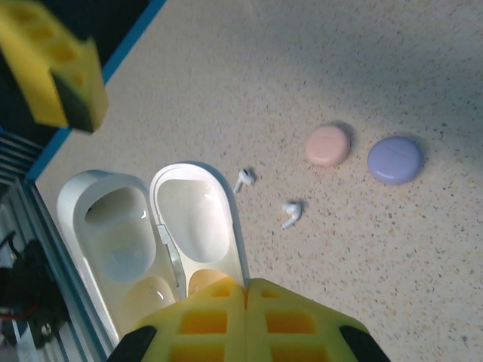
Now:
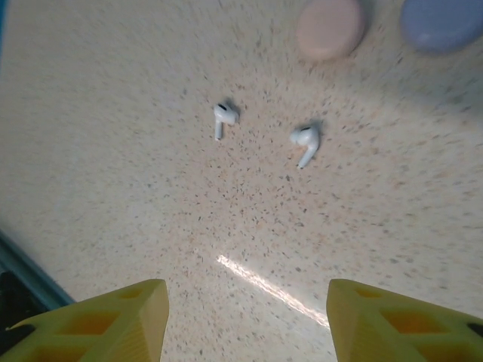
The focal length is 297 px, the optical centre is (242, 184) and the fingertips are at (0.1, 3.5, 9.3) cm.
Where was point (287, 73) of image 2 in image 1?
[294, 164]
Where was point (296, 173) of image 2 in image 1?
[279, 232]
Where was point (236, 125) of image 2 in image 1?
[251, 187]
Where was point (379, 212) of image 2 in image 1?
[324, 274]
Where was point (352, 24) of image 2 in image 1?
[339, 149]
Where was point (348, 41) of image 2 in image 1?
[335, 158]
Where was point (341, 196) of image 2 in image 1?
[303, 256]
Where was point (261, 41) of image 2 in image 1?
[284, 139]
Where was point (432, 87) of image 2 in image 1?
[377, 203]
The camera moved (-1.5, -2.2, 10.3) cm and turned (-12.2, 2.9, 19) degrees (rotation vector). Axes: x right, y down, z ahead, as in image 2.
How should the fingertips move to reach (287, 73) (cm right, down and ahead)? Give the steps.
In image 1: (294, 164)
Lens distortion: small
Corrected for the turn = (294, 164) rotated by (12.2, -2.9, -19) degrees = (260, 86)
Parallax in x = 260 − 287 = -27 px
Pixels from centre = 260 − 242 = 18 px
Depth = (focal length × move right − pixels from centre × move ahead) ÷ parallax = (297 × (-1.5) − 18 × 10.3) ÷ (-27) = (-445.5 − 185.4) ÷ (-27) = -630.9 ÷ (-27) = 23.4 cm
Right of the camera = (x − centre x) × depth ÷ focal length = (287 − 242) × 23.4 ÷ 297 = 3.5 cm
Down from the camera = (y − centre y) × depth ÷ focal length = (73 − 184) × 23.4 ÷ 297 = -8.7 cm
From the fingertips = (right, down, depth) − fingertips = (3.5, -8.7, 23.4) − (0.1, 3.5, 9.3) = (3.4, -12.2, 14.1) cm
Would closing now pinch that exact spot? no
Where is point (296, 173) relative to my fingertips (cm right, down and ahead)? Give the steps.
In image 1: (279, 232)
Lens distortion: small
Corrected for the turn = (279, 232) rotated by (12.2, -2.9, -19) degrees = (267, 157)
Parallax in x = 267 − 296 = -29 px
Pixels from centre = 267 − 242 = 25 px
Depth = (focal length × move right − pixels from centre × move ahead) ÷ parallax = (297 × (-1.5) − 25 × 10.3) ÷ (-29) = (-445.5 − 257.5) ÷ (-29) = -703 ÷ (-29) = 24.2 cm
Right of the camera = (x − centre x) × depth ÷ focal length = (296 − 242) × 24.2 ÷ 297 = 4.4 cm
Down from the camera = (y − centre y) × depth ÷ focal length = (173 − 184) × 24.2 ÷ 297 = -0.9 cm
From the fingertips = (right, down, depth) − fingertips = (4.4, -0.9, 24.2) − (0.1, 3.5, 9.3) = (4.3, -4.4, 14.9) cm
Would closing now pinch that exact spot? no
